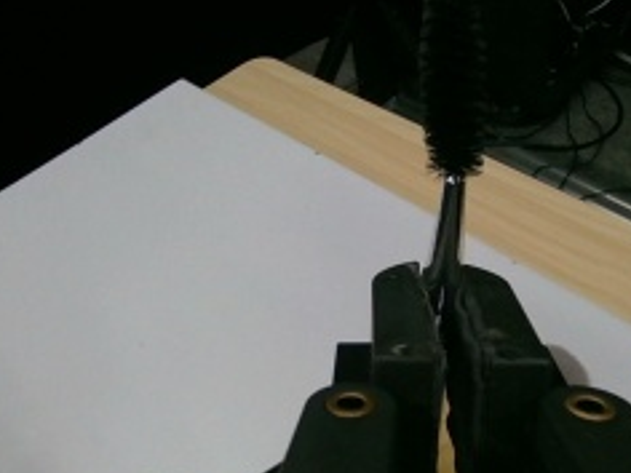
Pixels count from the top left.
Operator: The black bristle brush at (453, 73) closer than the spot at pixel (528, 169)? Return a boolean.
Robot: true
